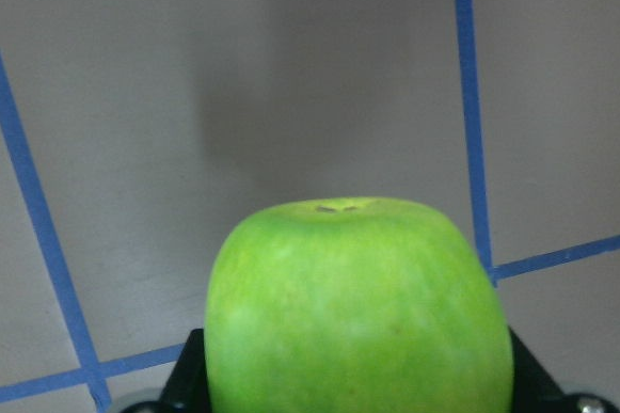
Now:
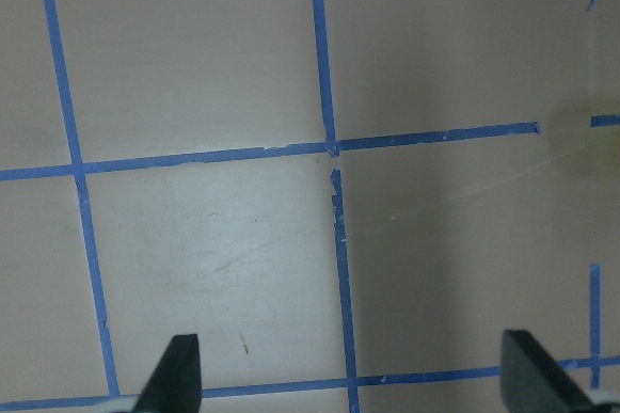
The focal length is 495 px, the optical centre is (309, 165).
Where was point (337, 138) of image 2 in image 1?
[495, 262]
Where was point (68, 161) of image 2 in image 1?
[77, 365]
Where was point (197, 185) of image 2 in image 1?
hidden
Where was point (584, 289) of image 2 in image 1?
out of view
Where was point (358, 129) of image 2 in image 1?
[523, 246]
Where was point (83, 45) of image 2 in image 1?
[81, 177]
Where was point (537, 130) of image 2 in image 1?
out of view
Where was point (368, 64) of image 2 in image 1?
[538, 153]
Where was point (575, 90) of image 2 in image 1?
out of view
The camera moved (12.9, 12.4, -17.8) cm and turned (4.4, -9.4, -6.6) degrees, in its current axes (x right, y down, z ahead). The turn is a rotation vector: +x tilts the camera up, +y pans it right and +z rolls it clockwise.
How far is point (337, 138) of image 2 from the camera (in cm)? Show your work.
Same point in image 1: (495, 262)
Lens distortion: small
With the camera's turn undone = (495, 262) rotated by (-4.4, 9.4, 6.6) degrees = (583, 340)
Shift in x = 583 - 337 = 246 px
Pixels from centre = 583 - 309 = 274 px
Depth = (focal length * move right - pixels from centre * move ahead) / shift = (495 * 12.9 - 274 * (-17.8)) / 246 = (6385.5 - (-4877.2)) / 246 = 11262.7 / 246 = 45.8 cm
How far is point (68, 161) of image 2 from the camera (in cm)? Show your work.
Same point in image 1: (77, 365)
Lens distortion: small
With the camera's turn undone = (77, 365) rotated by (-4.4, 9.4, 6.6) degrees = (142, 373)
Shift in y = 373 - 161 = 212 px
Pixels from centre = 373 - 165 = 208 px
Depth = (focal length * move down - pixels from centre * move ahead) / shift = (495 * 12.4 - 208 * (-17.8)) / 212 = (6138 - (-3702.4)) / 212 = 9840.4 / 212 = 46.4 cm
